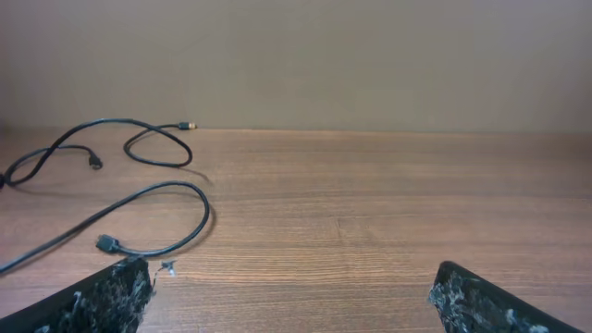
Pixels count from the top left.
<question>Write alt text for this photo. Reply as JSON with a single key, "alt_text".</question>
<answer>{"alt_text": "Dark cables with connectors lying on the left side of a brown wooden table, with a plain wall behind and two dark gripper fingers at the bottom corners."}</answer>
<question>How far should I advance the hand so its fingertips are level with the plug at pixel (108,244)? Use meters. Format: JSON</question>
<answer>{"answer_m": 0.181}</answer>
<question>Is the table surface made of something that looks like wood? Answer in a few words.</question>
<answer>Yes, it has wood grain.</answer>
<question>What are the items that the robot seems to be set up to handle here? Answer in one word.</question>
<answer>Cables</answer>
